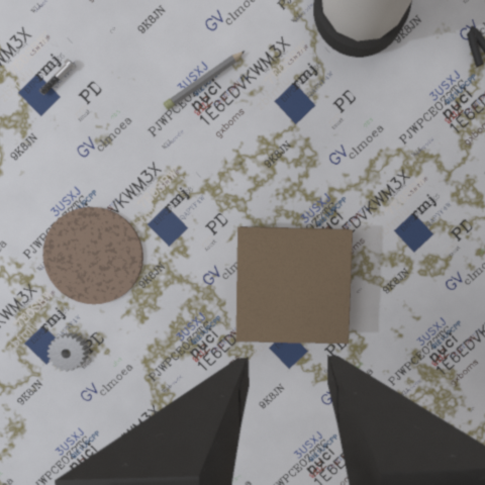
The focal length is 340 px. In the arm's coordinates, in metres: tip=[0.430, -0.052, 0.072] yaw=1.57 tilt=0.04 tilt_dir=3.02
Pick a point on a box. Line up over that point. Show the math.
Box: pixel (293, 285)
Going straight down, the gripper lands at: (286, 293)
Error right in the picture ≈ 0.007 m
Error up in the picture ≈ 0.008 m
Picture right, in the arm's axes = (cos(yaw), sin(yaw)) = (cos(1.57), sin(1.57)) = (0.001, 1.000)
Picture up, in the arm's axes = (-sin(yaw), cos(yaw)) = (-1.000, 0.001)
Move = error right * picture right + error up * picture up = 0.007 * (0.001, 1.000) + 0.008 * (-1.000, 0.001) = (-0.008, 0.007) m
Goal = tip + move = (0.430, -0.052) + (-0.008, 0.007) = (0.422, -0.045) m
Length of the move = sqrt((-0.008)^2 + 0.007^2) = 0.011 m
Lined up before the move (within 0.02 m)? 0.011 < 0.02, so yes
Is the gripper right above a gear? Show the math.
Gear: pixel (62, 353)
Going straight down, the gripper lands at: (286, 293)
Error right in the picture ≈ -0.224 m
Error up in the picture ≈ -0.059 m
Picture right, in the arm's axes = (cos(yaw), sin(yaw)) = (cos(1.57), sin(1.57)) = (0.001, 1.000)
Picture up, in the arm's axes = (-sin(yaw), cos(yaw)) = (-1.000, 0.001)
Move = error right * picture right + error up * picture up = -0.224 * (0.001, 1.000) + (-0.059) * (-1.000, 0.001) = (0.059, -0.224) m
Goal = tip + move = (0.430, -0.052) + (0.059, -0.224) = (0.489, -0.276) m
Length of the move = sqrt(0.059^2 + (-0.224)^2) = 0.232 m
Lined up (within 0.02 m)? 0.232 >= 0.02, so no
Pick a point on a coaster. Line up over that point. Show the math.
Coaster: pixel (93, 255)
Going straight down, the gripper lands at: (286, 293)
Error right in the picture ≈ -0.189 m
Error up in the picture ≈ 0.038 m
Picture right, in the arm's axes = (cos(yaw), sin(yaw)) = (cos(1.57), sin(1.57)) = (0.001, 1.000)
Picture up, in the arm's axes = (-sin(yaw), cos(yaw)) = (-1.000, 0.001)
Move = error right * picture right + error up * picture up = -0.189 * (0.001, 1.000) + 0.038 * (-1.000, 0.001) = (-0.038, -0.189) m
Goal = tip + move = (0.430, -0.052) + (-0.038, -0.189) = (0.392, -0.241) m
Length of the move = sqrt((-0.038)^2 + (-0.189)^2) = 0.193 m
Lined up before the move (within 0.02 m)? 0.193 >= 0.02, so no
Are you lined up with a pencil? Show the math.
Pencil: pixel (202, 81)
Going straight down, the gripper lands at: (286, 293)
Error right in the picture ≈ -0.074 m
Error up in the picture ≈ 0.202 m
Picture right, in the arm's axes = (cos(yaw), sin(yaw)) = (cos(1.57), sin(1.57)) = (0.001, 1.000)
Picture up, in the arm's axes = (-sin(yaw), cos(yaw)) = (-1.000, 0.001)
Move = error right * picture right + error up * picture up = -0.074 * (0.001, 1.000) + 0.202 * (-1.000, 0.001) = (-0.202, -0.074) m
Goal = tip + move = (0.430, -0.052) + (-0.202, -0.074) = (0.228, -0.126) m
Length of the move = sqrt((-0.202)^2 + (-0.074)^2) = 0.215 m
Lined up (within 0.02 m)? 0.215 >= 0.02, so no
